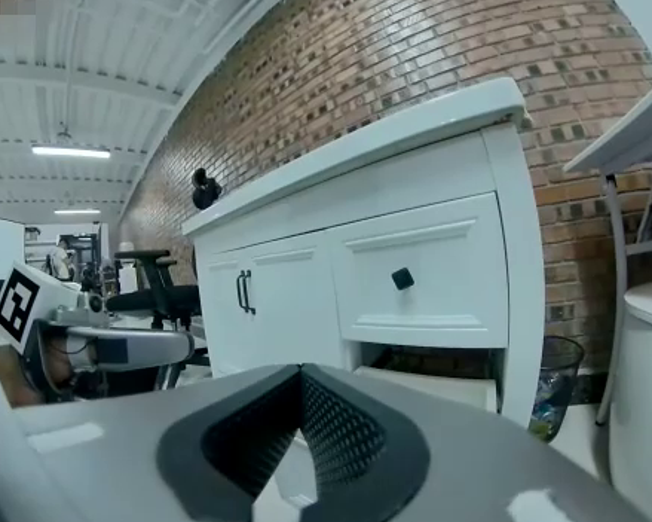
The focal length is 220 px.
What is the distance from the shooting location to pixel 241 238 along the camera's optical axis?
60.7 cm

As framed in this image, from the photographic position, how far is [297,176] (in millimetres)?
419

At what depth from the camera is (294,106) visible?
40.34 inches

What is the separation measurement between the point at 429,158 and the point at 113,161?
466.4 centimetres

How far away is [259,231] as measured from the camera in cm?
55.8

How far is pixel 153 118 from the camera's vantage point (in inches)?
88.28

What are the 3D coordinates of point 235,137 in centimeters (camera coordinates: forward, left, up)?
(133.4, 60.5, 84.9)

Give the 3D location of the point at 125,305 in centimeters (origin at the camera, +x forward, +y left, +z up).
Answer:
(75.9, 88.0, -20.6)

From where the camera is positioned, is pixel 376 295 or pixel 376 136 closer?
pixel 376 136

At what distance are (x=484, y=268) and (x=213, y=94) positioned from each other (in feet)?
7.19

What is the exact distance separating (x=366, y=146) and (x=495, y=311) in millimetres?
313

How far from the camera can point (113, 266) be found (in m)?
3.11

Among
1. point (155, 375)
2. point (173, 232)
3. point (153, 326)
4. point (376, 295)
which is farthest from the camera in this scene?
point (173, 232)

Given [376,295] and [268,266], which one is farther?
[268,266]

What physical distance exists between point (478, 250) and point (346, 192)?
24.0 cm

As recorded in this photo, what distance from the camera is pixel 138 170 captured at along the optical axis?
122.58 inches

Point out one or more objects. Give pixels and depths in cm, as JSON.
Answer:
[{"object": "open drawer", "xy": [440, 388], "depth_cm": 35.8}]

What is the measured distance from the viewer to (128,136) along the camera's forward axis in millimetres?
2387
